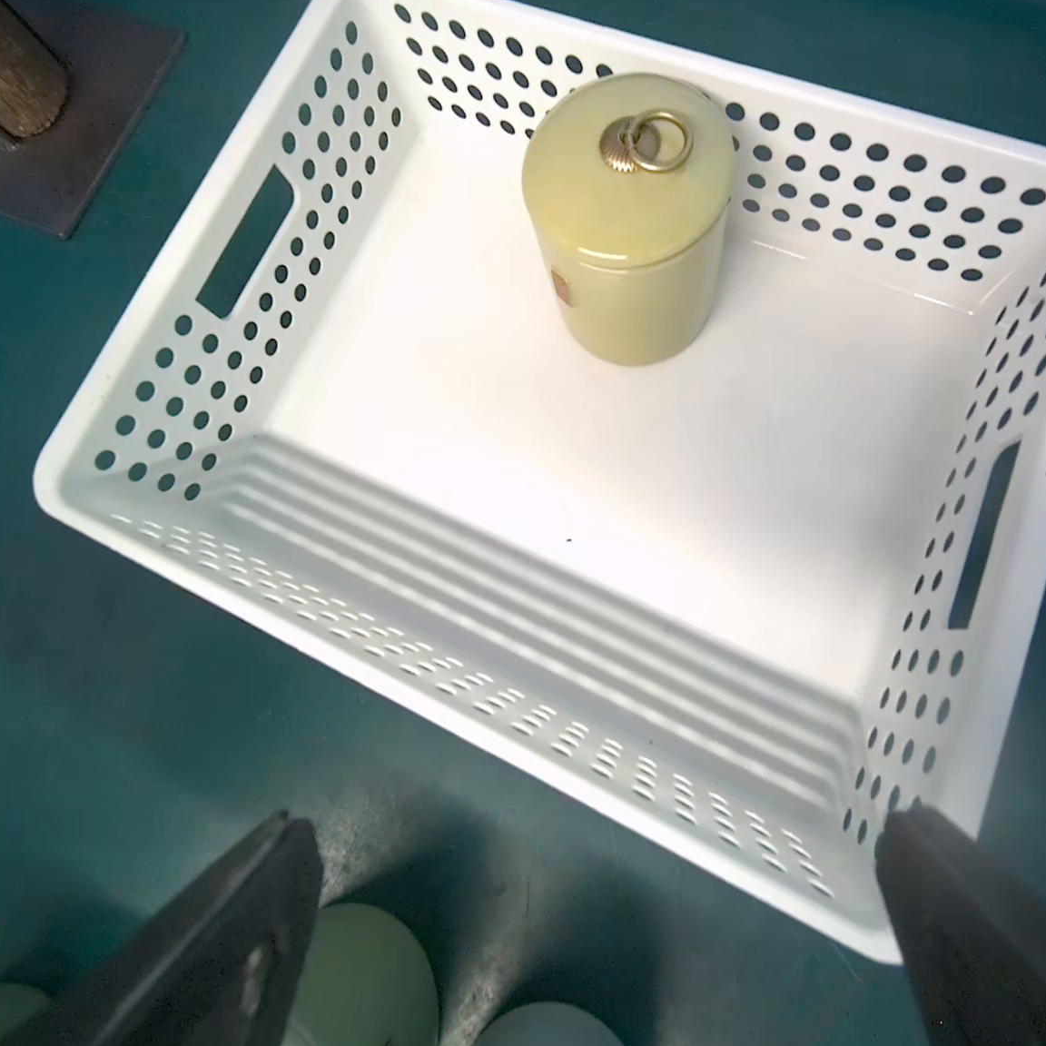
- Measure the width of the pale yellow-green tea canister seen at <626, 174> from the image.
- 7.3 centimetres
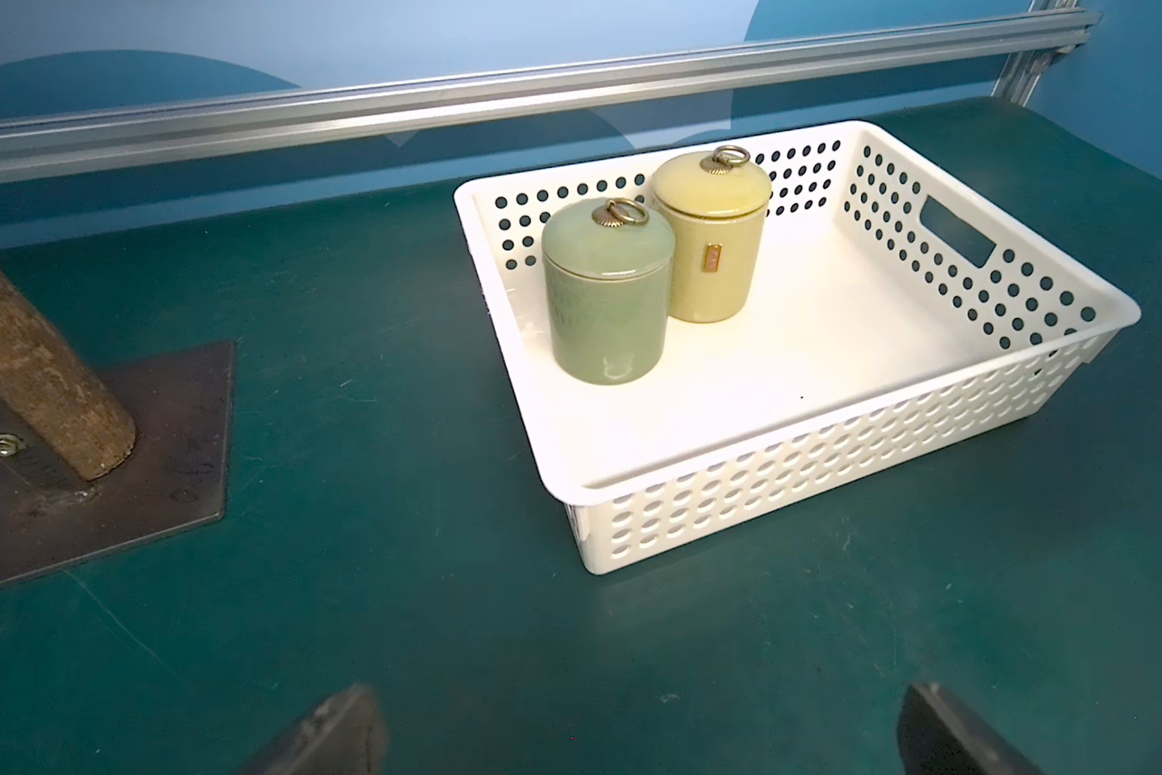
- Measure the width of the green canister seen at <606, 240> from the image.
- 7.2 centimetres
